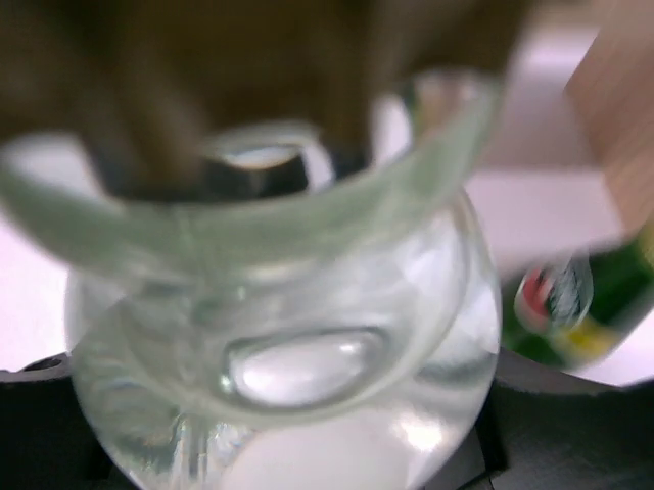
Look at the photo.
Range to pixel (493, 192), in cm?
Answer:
36.9
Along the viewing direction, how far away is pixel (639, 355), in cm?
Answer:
30.3
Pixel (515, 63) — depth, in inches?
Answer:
17.7
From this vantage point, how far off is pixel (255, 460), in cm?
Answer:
6.0
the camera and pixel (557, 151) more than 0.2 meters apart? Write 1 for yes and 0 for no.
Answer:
1
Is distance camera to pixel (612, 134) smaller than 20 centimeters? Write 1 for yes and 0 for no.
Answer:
0
